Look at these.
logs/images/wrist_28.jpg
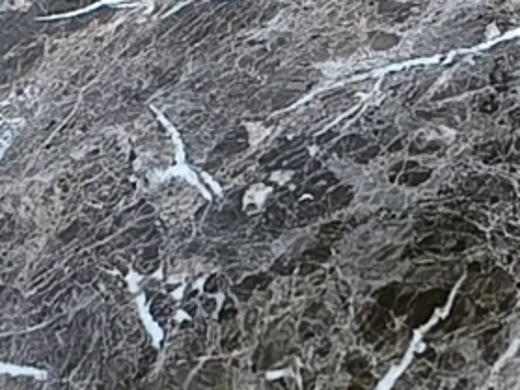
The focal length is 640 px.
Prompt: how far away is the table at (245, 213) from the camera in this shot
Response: roughly 0.289 metres

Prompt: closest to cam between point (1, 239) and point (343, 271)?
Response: point (343, 271)

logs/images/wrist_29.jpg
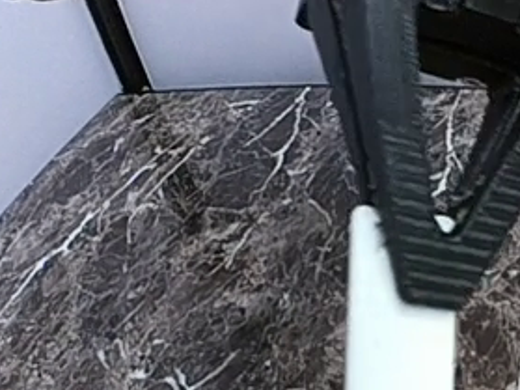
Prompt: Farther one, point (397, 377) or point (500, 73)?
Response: point (500, 73)

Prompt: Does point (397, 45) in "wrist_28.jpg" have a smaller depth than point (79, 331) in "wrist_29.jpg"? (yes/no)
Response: yes

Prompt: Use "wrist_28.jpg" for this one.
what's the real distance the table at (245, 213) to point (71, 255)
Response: roughly 0.085 metres

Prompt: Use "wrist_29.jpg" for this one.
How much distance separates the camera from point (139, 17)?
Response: roughly 0.870 metres

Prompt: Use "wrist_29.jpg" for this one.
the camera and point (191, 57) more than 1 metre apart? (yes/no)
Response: no

